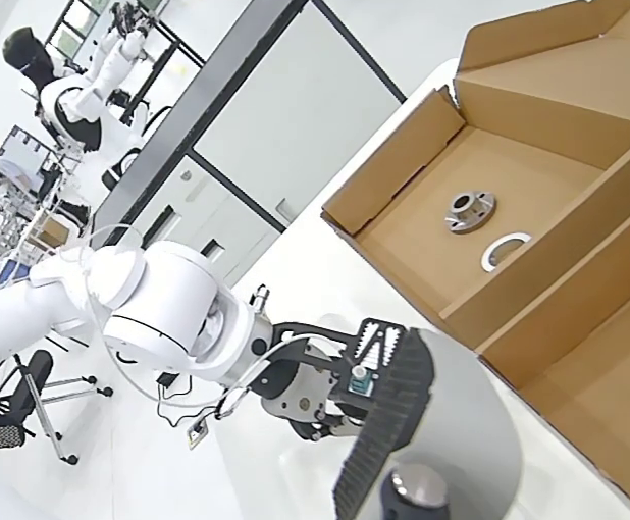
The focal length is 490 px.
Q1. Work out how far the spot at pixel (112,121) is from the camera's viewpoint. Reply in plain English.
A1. From the lens, the spot at pixel (112,121) is about 2024 millimeters away.

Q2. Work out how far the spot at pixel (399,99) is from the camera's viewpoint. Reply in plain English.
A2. From the lens, the spot at pixel (399,99) is about 1213 millimeters away.

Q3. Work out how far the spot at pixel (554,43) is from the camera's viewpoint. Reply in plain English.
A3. From the lens, the spot at pixel (554,43) is about 772 millimeters away.

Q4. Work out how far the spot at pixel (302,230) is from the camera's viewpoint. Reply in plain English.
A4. From the lens, the spot at pixel (302,230) is about 906 millimeters away.

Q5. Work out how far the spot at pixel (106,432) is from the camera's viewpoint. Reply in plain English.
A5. From the lens, the spot at pixel (106,432) is about 2834 millimeters away.

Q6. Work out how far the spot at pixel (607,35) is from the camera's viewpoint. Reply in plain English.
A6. From the lens, the spot at pixel (607,35) is about 789 millimeters away.

